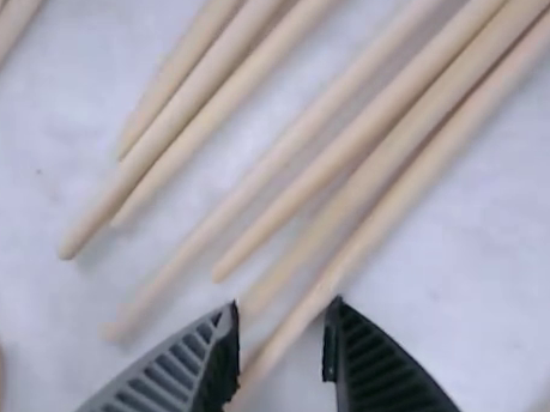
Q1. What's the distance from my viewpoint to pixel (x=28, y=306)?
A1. 16.6 cm.

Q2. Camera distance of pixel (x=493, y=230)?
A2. 12.7 cm.

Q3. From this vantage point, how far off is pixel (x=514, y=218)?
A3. 12.5 cm.

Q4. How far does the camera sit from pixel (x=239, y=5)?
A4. 13.1 cm.

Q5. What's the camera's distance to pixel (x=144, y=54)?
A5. 14.2 cm.

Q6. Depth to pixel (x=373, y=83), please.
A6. 12.9 cm.

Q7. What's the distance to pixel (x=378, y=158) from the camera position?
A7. 12.6 cm.

